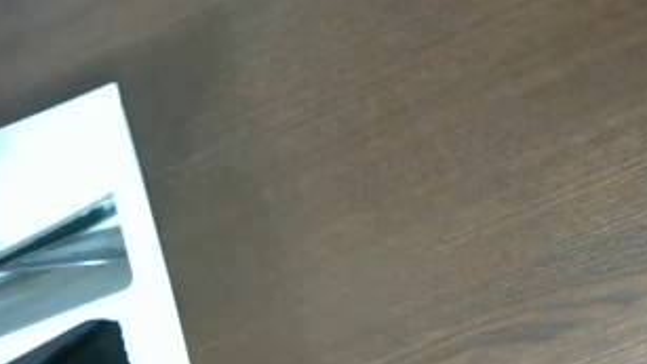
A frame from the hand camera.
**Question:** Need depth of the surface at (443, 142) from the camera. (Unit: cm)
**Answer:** Around 40.4cm.

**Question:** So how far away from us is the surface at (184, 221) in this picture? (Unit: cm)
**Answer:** It's 44.7cm away.

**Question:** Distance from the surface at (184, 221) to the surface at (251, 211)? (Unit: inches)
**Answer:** ~1.7in

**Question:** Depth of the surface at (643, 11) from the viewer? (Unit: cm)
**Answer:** Roughly 37.6cm.

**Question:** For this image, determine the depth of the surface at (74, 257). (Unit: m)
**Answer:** Somewhere near 0.449m.

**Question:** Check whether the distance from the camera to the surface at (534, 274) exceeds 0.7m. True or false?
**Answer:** False.

